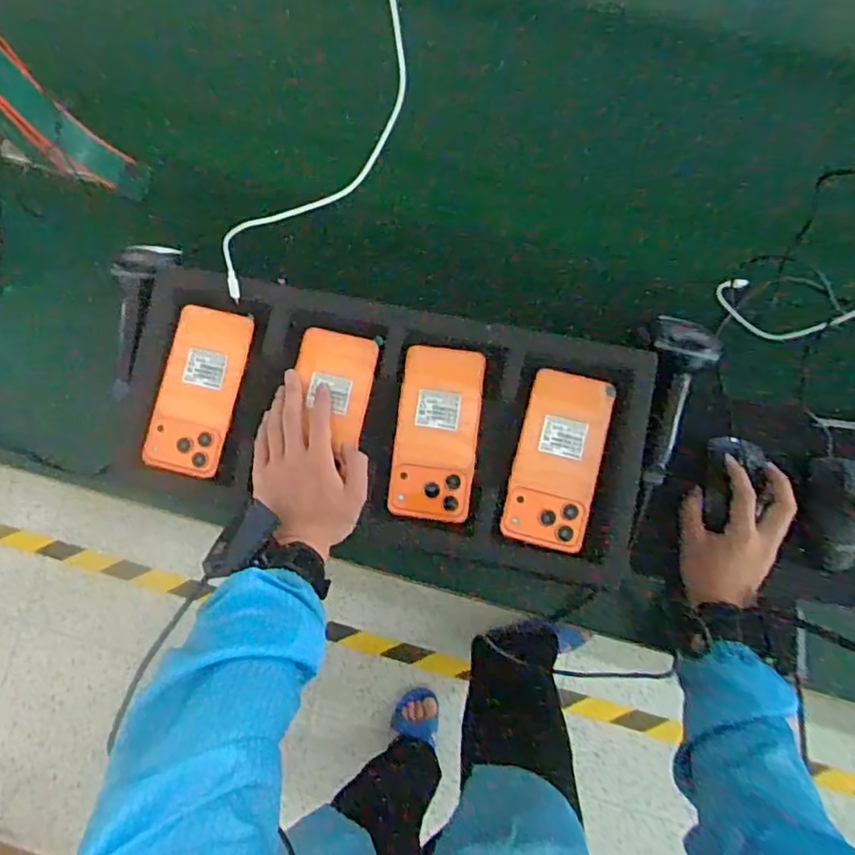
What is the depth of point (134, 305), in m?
0.61
